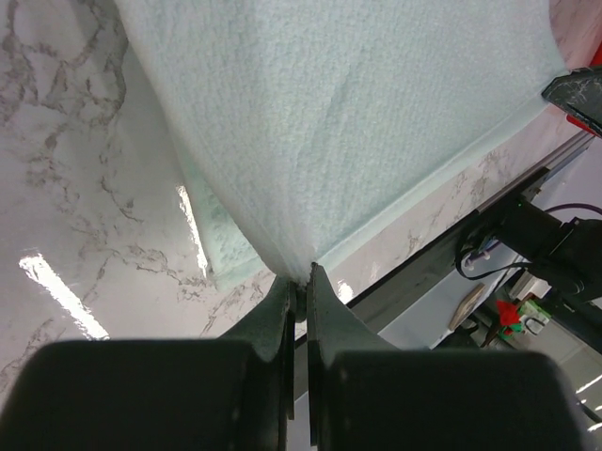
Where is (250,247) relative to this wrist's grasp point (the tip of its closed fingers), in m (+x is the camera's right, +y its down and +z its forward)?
(-0.027, -0.008, 0.041)

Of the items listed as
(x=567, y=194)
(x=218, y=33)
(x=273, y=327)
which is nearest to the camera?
(x=273, y=327)

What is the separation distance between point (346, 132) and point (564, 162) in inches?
23.23

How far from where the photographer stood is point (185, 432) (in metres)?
0.029

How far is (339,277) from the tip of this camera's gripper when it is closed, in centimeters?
14.1

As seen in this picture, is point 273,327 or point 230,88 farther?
point 230,88

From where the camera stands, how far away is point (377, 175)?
0.557 feet

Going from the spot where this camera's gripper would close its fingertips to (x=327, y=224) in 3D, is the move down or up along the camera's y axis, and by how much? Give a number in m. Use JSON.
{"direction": "up", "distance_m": 0.020}

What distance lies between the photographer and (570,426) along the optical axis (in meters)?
0.030

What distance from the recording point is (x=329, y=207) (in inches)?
6.13

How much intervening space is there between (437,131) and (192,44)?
0.127 metres

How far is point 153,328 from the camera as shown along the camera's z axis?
17.9cm

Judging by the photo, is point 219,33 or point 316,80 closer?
point 219,33

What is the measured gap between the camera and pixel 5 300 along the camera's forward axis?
0.395ft

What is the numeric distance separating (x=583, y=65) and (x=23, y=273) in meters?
0.474

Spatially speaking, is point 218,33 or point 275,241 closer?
point 218,33

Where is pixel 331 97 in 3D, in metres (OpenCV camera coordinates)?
(0.010, -0.052, 0.146)

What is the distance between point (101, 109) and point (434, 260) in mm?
386

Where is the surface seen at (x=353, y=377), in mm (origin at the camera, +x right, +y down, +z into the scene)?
(4, 13, 32)

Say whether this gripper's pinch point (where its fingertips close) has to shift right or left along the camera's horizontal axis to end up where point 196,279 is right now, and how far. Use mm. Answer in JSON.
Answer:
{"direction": "left", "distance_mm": 51}

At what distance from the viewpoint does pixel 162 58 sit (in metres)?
0.103

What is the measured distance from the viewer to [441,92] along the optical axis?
18.2 centimetres

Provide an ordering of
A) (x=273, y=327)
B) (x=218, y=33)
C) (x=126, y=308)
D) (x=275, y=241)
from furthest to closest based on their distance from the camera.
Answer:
1. (x=126, y=308)
2. (x=275, y=241)
3. (x=218, y=33)
4. (x=273, y=327)

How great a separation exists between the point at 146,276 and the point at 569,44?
1.205ft

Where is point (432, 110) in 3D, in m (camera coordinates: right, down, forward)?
(0.062, -0.058, 0.181)

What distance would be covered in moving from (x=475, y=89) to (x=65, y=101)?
18.6 cm

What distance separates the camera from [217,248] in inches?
6.84
